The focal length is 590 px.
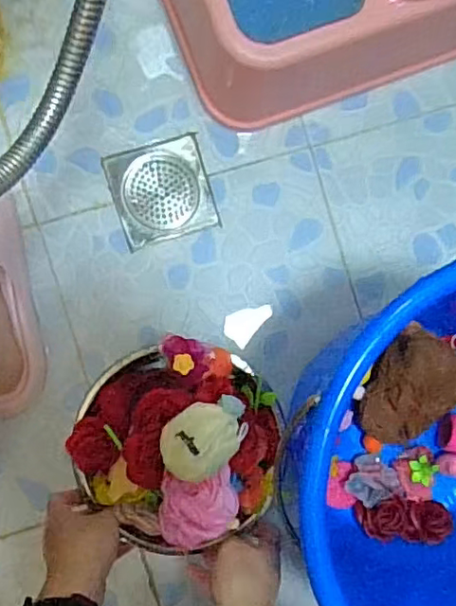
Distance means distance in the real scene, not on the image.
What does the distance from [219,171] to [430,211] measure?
23.5 centimetres

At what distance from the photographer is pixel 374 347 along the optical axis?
35.1cm

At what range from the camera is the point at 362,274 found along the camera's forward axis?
0.653m

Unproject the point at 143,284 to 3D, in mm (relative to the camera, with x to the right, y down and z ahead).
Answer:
(-90, -19, 634)

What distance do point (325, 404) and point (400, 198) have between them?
1.226ft

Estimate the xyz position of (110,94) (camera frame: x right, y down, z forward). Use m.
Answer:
(-0.123, -0.218, 0.640)

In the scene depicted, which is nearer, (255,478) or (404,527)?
(255,478)

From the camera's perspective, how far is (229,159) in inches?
25.38

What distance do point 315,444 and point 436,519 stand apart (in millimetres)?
343

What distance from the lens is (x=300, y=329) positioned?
646 mm

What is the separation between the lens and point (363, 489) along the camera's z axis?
2.005ft

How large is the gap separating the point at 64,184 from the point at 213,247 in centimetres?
16.8

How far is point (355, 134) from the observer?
652mm

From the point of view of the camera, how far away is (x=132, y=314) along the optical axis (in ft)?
2.067

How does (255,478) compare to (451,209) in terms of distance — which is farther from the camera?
(451,209)

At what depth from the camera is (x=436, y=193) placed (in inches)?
25.86

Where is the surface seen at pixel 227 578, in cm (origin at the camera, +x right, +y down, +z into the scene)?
(-0.1, 21.5, 45.0)

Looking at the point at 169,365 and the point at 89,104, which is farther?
the point at 89,104

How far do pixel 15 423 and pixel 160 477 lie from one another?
0.205 m

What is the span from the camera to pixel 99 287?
0.629 meters

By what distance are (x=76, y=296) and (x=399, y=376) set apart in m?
0.340
